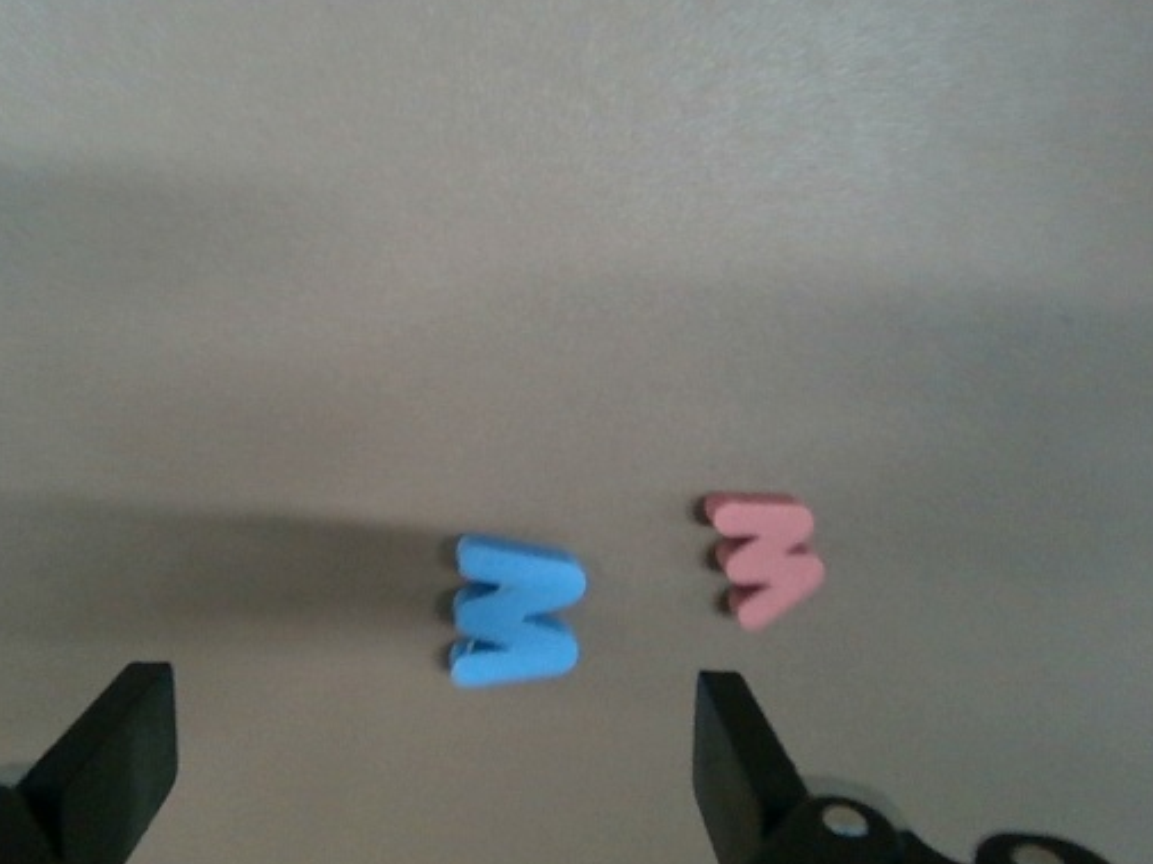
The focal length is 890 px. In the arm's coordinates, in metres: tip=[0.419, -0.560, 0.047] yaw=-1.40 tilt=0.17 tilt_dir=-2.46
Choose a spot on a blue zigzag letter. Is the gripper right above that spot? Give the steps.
Blue zigzag letter: at (522, 584)
Spot straight below the gripper: (430, 578)
Error right in the image: about 0.022 m
Error up in the image: about 0.001 m
Image right, in the arm's axes = (cos(yaw), sin(yaw)) = (cos(-1.40), sin(-1.40)) = (0.170, -0.985)
Image up, in the arm's axes = (-sin(yaw), cos(yaw)) = (0.985, 0.170)
Move = error right * image right + error up * image up = 0.022 * (0.170, -0.985) + 0.001 * (0.985, 0.170) = (0.005, -0.021) m
Goal = tip + move = (0.419, -0.560) + (0.005, -0.021) = (0.424, -0.581) m
Length of the move = sqrt(0.005^2 + (-0.021)^2) = 0.022 m
Lined up (within 0.02 m)? 0.022 >= 0.02, so no
